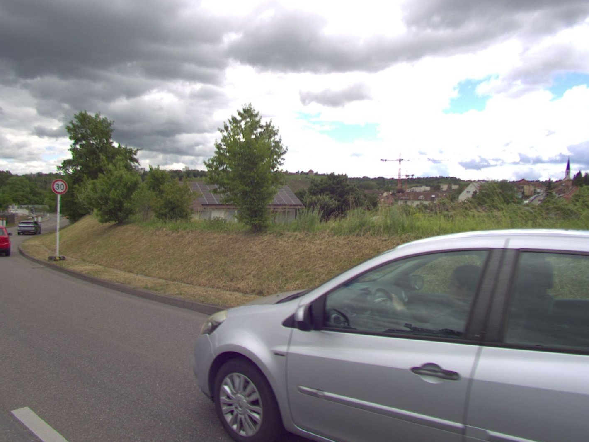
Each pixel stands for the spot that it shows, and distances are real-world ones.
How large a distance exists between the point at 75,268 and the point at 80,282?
8.22 feet

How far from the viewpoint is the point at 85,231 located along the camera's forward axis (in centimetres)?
2158

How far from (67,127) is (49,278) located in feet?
137

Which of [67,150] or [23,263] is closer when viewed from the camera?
[23,263]

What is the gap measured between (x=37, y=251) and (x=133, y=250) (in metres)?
9.16

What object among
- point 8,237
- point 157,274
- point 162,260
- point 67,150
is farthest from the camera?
point 67,150

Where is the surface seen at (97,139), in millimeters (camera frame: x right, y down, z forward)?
(-22879, -9145, 46211)

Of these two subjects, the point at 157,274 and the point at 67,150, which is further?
the point at 67,150

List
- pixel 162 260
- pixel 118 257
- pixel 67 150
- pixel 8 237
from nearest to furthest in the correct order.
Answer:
pixel 162 260, pixel 118 257, pixel 8 237, pixel 67 150

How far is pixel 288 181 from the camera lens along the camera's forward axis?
14.6 metres

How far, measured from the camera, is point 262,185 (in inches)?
453

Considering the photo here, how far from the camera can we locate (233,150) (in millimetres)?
13705

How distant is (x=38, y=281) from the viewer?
10.5m

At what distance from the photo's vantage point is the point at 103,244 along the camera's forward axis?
16973mm

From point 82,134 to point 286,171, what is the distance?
4106 centimetres

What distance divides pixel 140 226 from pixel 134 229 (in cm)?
69

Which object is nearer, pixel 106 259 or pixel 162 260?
pixel 162 260

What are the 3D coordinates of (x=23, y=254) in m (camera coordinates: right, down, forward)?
(-13.20, 1.59, 19.17)

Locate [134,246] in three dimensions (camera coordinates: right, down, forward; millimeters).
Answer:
(-5863, 915, 14719)

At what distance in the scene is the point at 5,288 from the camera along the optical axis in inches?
363

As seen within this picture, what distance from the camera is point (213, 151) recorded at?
1476 cm

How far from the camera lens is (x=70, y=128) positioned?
153 feet

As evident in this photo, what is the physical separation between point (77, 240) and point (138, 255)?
923 centimetres
